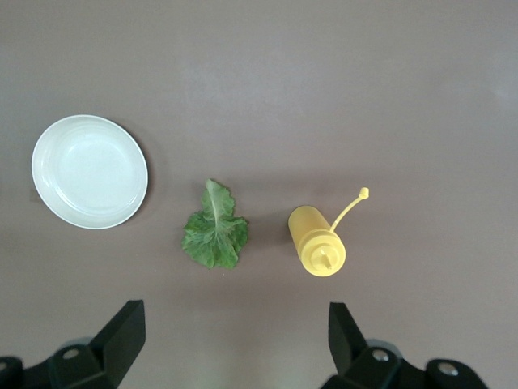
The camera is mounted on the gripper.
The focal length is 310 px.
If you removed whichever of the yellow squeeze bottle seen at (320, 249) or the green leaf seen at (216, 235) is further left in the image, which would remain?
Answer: the yellow squeeze bottle
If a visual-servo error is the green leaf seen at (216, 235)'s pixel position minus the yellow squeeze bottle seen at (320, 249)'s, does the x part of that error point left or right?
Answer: left
